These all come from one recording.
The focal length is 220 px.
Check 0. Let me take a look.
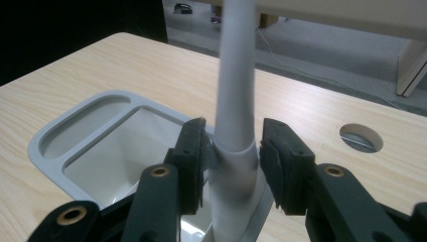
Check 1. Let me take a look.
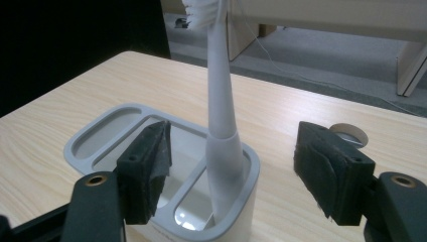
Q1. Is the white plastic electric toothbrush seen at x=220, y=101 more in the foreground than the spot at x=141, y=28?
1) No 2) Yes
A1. 2

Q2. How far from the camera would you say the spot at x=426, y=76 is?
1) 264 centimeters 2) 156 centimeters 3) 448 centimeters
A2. 2

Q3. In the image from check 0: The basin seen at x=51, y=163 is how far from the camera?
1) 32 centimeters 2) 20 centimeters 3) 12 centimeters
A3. 3

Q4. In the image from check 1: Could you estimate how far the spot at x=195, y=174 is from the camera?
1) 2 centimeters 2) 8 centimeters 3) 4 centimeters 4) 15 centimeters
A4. 4

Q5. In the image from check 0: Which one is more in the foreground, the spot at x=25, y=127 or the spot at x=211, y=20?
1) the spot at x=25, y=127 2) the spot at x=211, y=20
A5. 1

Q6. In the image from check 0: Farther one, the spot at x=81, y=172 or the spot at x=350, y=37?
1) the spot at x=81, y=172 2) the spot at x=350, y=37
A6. 2

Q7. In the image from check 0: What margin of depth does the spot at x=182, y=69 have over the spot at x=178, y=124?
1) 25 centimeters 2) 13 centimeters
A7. 1

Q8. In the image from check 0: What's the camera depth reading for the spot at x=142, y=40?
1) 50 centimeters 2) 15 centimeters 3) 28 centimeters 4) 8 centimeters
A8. 1

